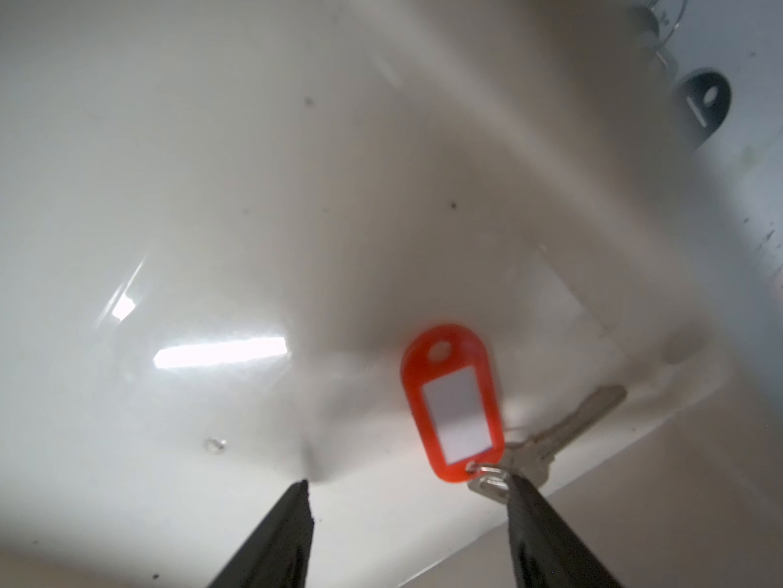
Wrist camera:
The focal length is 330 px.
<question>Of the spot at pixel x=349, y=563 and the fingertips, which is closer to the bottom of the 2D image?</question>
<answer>the spot at pixel x=349, y=563</answer>
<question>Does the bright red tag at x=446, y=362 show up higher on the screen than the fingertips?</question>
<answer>yes</answer>
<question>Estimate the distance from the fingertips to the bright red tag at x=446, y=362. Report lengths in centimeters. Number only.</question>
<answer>3.7</answer>
